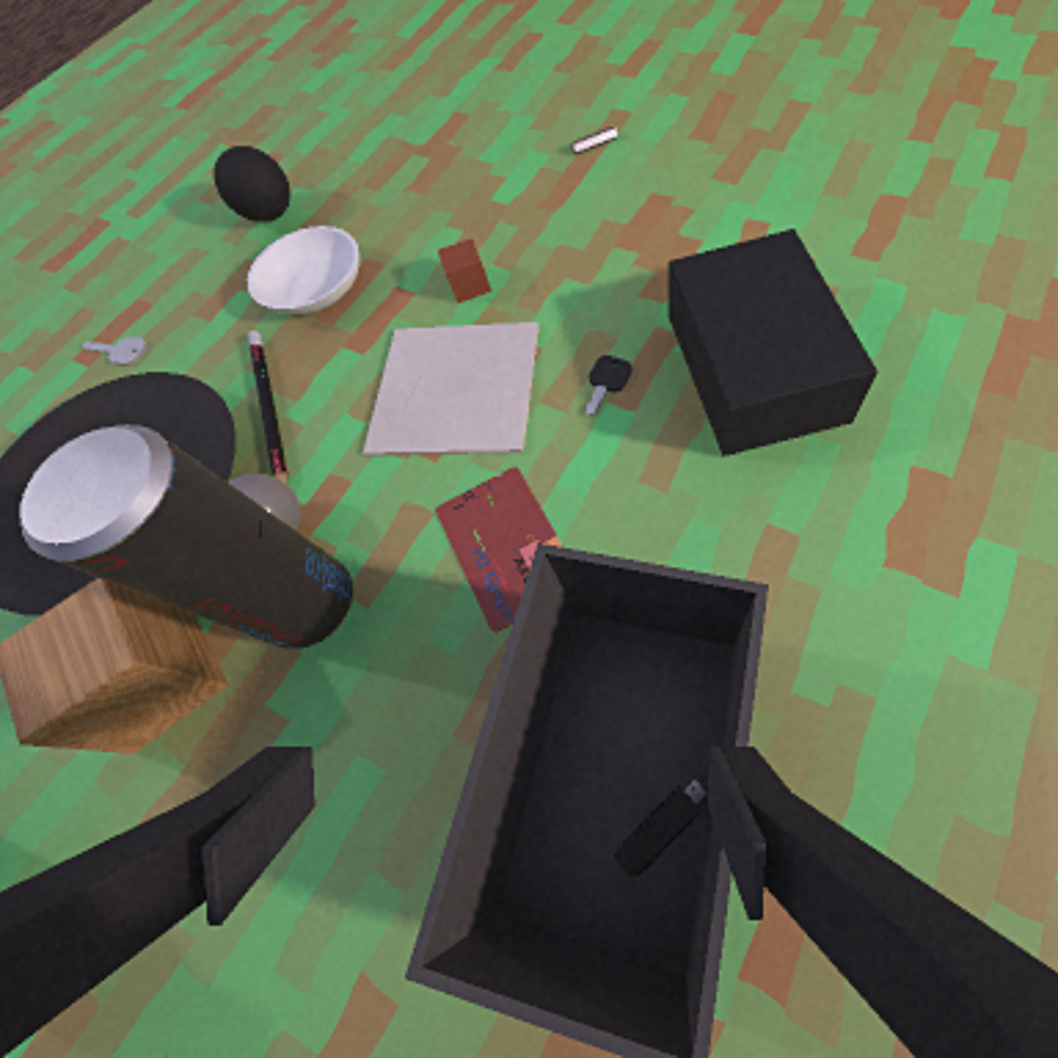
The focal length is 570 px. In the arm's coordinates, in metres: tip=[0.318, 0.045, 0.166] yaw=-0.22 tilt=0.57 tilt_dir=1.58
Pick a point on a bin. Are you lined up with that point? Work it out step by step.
Bin: pixel (582, 792)
Where the gripper would land: (596, 786)
Offset right in the picture ≈ -0.007 m
Offset up in the picture ≈ -0.003 m
Picture right, in the arm's axes = (cos(yaw), sin(yaw)) = (cos(-0.22), sin(-0.22)) = (0.976, -0.218)
Picture up, in the arm's axes = (-sin(yaw), cos(yaw)) = (0.218, 0.976)
Move = offset right × picture right + offset up × picture up = -0.007 × (0.976, -0.218) + (-0.003) × (0.218, 0.976) = (-0.007, -0.001) m
Target = tip + move = (0.318, 0.045) + (-0.007, -0.001) = (0.311, 0.044) m
Length of the move = √((-0.007)² + (-0.001)²) = 0.007 m
Lined up (within 0.02 m)? 0.007 < 0.02, so yes
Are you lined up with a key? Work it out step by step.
Key: pixel (607, 378)
Where the gripper would land: (596, 786)
Offset right in the picture ≈ 0.006 m
Offset up in the picture ≈ 0.230 m
Picture right, in the arm's axes = (cos(yaw), sin(yaw)) = (cos(-0.22), sin(-0.22)) = (0.976, -0.218)
Picture up, in the arm's axes = (-sin(yaw), cos(yaw)) = (0.218, 0.976)
Move = offset right × picture right + offset up × picture up = 0.006 × (0.976, -0.218) + 0.230 × (0.218, 0.976) = (0.056, 0.223) m
Target = tip + move = (0.318, 0.045) + (0.056, 0.223) = (0.374, 0.268) m
Length of the move = √(0.056² + 0.223²) = 0.230 m
Lined up (within 0.02 m)? 0.230 ≥ 0.02, so no
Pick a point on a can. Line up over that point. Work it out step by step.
Can: pixel (183, 538)
Where the gripper would land: (596, 786)
Offset right in the picture ≈ -0.136 m
Offset up in the picture ≈ 0.079 m
Picture right, in the arm's axes = (cos(yaw), sin(yaw)) = (cos(-0.22), sin(-0.22)) = (0.976, -0.218)
Picture up, in the arm's axes = (-sin(yaw), cos(yaw)) = (0.218, 0.976)
Move = offset right × picture right + offset up × picture up = -0.136 × (0.976, -0.218) + 0.079 × (0.218, 0.976) = (-0.116, 0.107) m
Target = tip + move = (0.318, 0.045) + (-0.116, 0.107) = (0.202, 0.152) m
Length of the move = √((-0.116)² + 0.107²) = 0.158 m
Lined up already (within 0.02 m)? 0.158 ≥ 0.02, so no
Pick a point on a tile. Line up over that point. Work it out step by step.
Tile: pixel (455, 389)
Where the gripper would land: (596, 786)
Offset right in the picture ≈ -0.091 m
Offset up in the picture ≈ 0.230 m
Picture right, in the arm's axes = (cos(yaw), sin(yaw)) = (cos(-0.22), sin(-0.22)) = (0.976, -0.218)
Picture up, in the arm's axes = (-sin(yaw), cos(yaw)) = (0.218, 0.976)
Move = offset right × picture right + offset up × picture up = -0.091 × (0.976, -0.218) + 0.230 × (0.218, 0.976) = (-0.039, 0.244) m
Target = tip + move = (0.318, 0.045) + (-0.039, 0.244) = (0.279, 0.289) m
Length of the move = √((-0.039)² + 0.244²) = 0.247 m
Lined up already (within 0.02 m)? 0.247 ≥ 0.02, so no
